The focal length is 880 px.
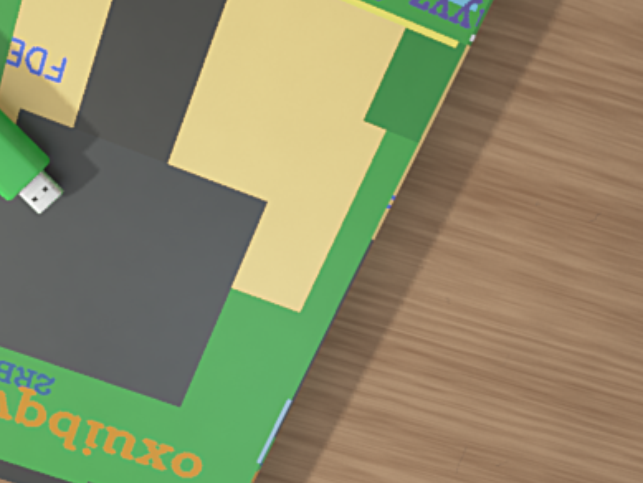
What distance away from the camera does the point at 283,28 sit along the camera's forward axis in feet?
0.640

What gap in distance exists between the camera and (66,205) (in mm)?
206

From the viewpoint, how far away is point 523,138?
221mm

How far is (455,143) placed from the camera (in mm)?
220

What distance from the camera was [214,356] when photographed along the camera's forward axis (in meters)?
0.224

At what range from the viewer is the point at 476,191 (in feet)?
0.738

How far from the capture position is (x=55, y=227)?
20.8cm

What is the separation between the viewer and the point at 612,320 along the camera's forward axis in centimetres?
24.1
